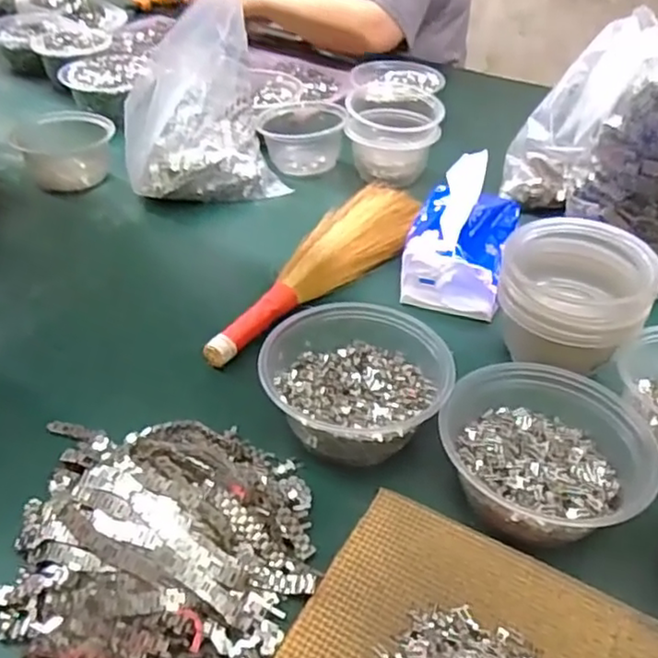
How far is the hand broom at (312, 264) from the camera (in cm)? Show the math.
Edge pixels: (203, 355), (419, 201)
True size ≈ 25.6 cm
Apparent size = √((419 - 203)² + (355 - 201)²) = 265 px
Focal length ≈ 640 px
Depth = focal length · true size / apparent size = 640 · 25.6 / 265 = 61.8 cm
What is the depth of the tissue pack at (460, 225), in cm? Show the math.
Edge pixels: (483, 150), (441, 313)
True size ≈ 16.2 cm
Apparent size = √((483 - 441)² + (313 - 150)²) = 168 px
Depth = focal length · true size / apparent size = 640 · 16.2 / 168 = 61.7 cm
